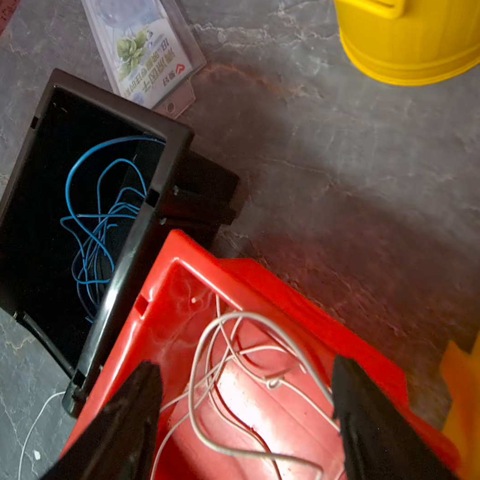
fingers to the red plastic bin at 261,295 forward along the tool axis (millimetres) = 28
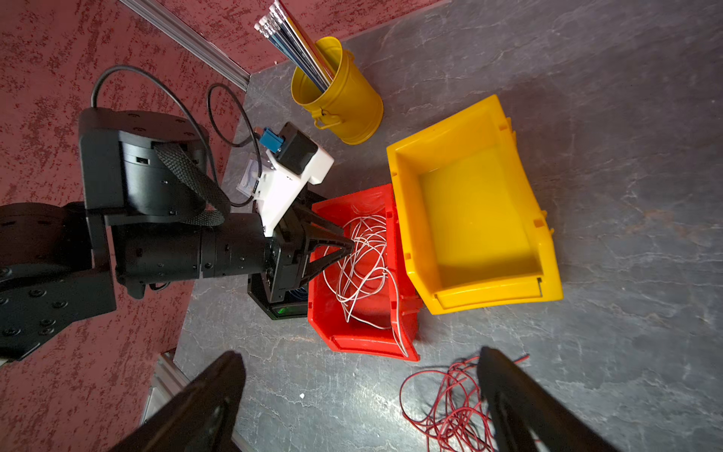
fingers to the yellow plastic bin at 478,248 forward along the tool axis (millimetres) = 187
